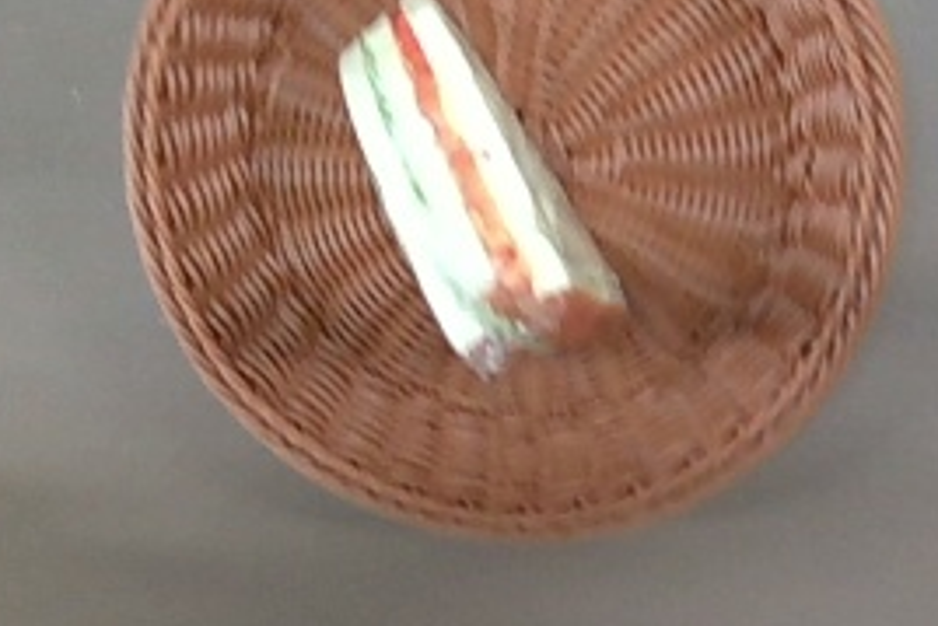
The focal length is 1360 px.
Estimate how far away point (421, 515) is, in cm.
54.8
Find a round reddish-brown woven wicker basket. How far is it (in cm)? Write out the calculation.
Position in the image: (712, 365)
Opposite edges: (127, 146), (901, 146)
Apparent size = 901 - 127 = 774 px
True size: about 28.9 cm
Distance = focal length * true size / apparent size = 1360 * 28.9 / 774 = 50.8 cm
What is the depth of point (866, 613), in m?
0.617
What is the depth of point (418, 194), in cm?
47.6
